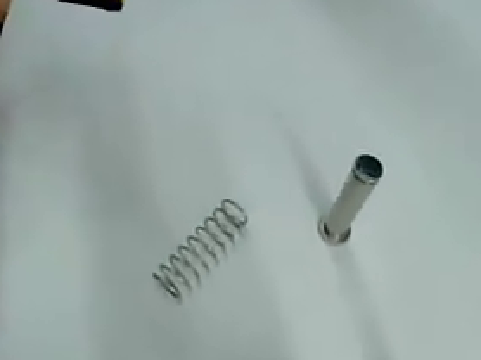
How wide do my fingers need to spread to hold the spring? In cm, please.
~2.1 centimeters
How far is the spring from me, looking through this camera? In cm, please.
~17.9 centimeters
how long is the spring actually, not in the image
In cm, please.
~5.6 centimeters
